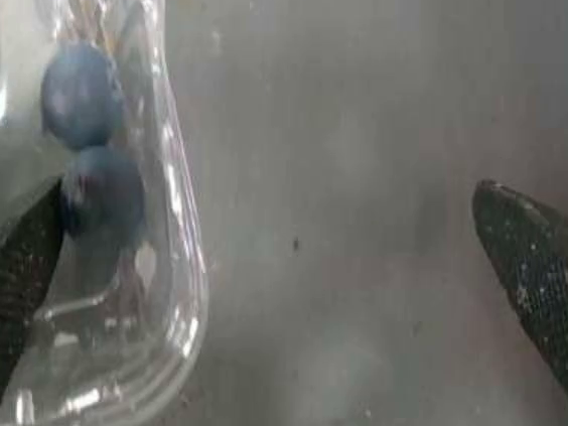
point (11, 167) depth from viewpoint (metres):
0.125
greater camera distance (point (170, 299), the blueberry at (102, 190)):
point (170, 299)
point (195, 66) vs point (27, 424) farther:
point (195, 66)
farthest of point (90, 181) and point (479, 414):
point (479, 414)
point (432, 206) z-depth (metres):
0.145
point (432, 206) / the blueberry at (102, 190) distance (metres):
0.092
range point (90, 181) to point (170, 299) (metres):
0.034
